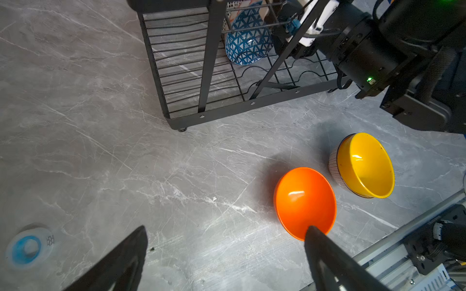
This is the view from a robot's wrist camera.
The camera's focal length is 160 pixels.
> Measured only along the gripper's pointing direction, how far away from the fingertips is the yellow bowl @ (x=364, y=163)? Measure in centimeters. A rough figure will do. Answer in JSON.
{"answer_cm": 22}
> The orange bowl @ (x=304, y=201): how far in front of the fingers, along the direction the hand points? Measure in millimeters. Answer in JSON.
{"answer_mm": 168}
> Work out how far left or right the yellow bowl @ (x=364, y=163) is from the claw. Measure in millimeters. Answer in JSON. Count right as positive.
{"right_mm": 279}
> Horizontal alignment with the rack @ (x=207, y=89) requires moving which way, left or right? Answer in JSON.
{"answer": "left"}
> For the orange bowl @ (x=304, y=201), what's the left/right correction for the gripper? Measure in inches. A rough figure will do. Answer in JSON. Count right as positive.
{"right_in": 6}
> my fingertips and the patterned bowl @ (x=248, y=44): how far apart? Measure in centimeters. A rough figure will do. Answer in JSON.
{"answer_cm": 37}
